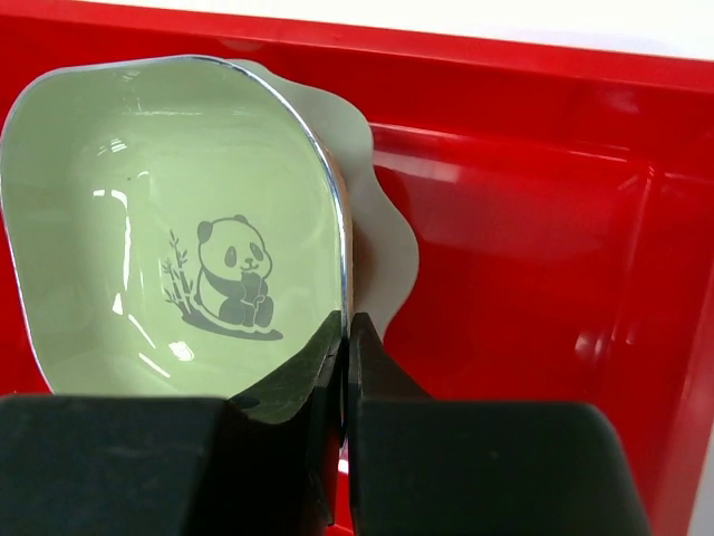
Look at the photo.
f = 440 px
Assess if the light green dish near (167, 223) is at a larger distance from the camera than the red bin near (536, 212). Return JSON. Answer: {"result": false}
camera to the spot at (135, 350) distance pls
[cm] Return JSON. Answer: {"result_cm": 20.0}
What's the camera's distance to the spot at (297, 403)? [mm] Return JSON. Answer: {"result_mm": 73}
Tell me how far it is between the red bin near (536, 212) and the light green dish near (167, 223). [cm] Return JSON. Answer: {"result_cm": 19.4}
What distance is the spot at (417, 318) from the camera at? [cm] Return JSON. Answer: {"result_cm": 26.5}
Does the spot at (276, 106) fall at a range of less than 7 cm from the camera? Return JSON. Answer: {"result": false}
